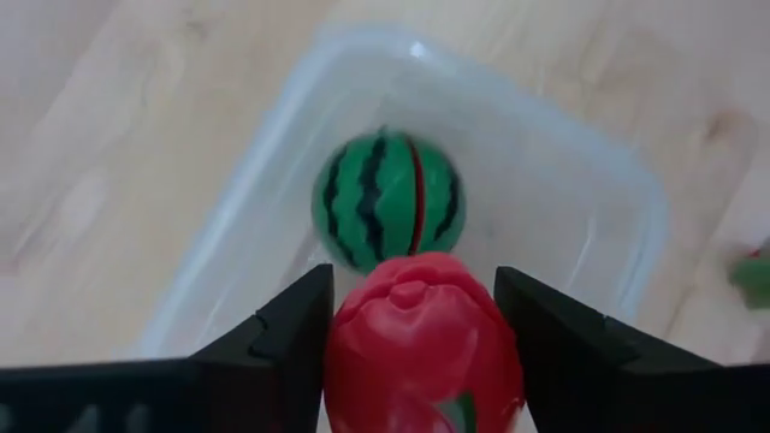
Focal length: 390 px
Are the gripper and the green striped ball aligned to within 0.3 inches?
No

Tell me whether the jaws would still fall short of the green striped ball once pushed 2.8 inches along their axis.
No

